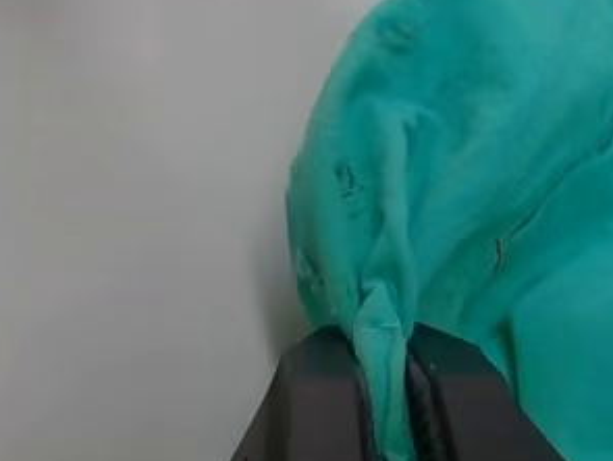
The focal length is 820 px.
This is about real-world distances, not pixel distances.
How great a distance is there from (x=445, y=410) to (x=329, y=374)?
0.011 m

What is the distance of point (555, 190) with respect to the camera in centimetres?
11.5

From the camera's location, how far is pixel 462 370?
0.077 meters

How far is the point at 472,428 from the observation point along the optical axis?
0.229 ft

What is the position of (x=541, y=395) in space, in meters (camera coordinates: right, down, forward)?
(0.031, 0.022, 0.107)

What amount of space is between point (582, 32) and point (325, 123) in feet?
0.154

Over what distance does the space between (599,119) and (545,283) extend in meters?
0.025

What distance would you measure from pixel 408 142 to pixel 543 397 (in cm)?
3.9

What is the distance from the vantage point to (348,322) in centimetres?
8.4

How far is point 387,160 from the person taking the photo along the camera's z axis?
91 millimetres

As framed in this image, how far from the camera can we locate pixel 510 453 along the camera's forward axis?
0.068 metres

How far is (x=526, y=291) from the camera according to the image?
0.114 meters

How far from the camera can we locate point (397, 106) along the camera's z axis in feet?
0.316

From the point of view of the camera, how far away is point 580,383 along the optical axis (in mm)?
108

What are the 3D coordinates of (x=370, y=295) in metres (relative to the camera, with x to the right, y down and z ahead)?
(0.007, 0.007, 0.085)

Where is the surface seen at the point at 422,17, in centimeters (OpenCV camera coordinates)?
(1.4, -2.5, 10.0)

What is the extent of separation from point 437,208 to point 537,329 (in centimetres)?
2.6

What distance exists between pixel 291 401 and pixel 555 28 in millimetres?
69
